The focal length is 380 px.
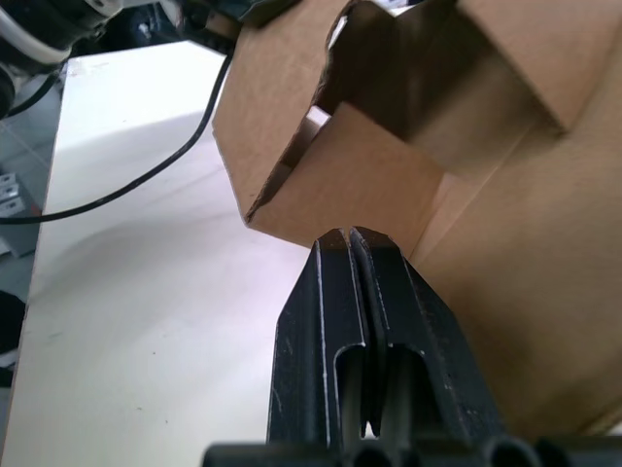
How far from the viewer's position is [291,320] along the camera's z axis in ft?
0.215

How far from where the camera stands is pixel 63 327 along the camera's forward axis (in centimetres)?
24.5

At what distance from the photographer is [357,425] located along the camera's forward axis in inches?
2.40

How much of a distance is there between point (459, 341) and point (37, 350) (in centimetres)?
26.9

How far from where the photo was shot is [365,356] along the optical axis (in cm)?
6.0

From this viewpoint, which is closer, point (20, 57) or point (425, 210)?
point (425, 210)

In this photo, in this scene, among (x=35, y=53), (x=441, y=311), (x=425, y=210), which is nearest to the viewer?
(x=441, y=311)

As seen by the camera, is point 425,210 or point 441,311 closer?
point 441,311

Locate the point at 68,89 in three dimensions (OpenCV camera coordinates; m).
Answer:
(-0.314, -0.184, 0.492)

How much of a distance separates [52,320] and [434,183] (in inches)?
10.15

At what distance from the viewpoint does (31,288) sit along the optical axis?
0.888ft

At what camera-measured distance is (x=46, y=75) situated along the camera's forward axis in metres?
0.269

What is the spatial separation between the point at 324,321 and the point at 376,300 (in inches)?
0.40

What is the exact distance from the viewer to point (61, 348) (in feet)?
0.772

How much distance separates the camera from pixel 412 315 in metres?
0.063

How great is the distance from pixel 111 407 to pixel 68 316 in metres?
0.079

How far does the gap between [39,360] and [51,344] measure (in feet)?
0.035

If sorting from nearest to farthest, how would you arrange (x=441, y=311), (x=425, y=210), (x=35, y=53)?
1. (x=441, y=311)
2. (x=425, y=210)
3. (x=35, y=53)

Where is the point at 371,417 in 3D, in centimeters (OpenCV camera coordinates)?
(1.1, 3.2, 6.4)

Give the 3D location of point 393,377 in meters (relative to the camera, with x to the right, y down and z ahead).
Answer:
(0.014, 0.024, 0.061)

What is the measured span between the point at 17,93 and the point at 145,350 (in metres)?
0.198

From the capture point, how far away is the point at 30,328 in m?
0.248

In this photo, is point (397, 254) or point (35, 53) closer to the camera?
point (397, 254)
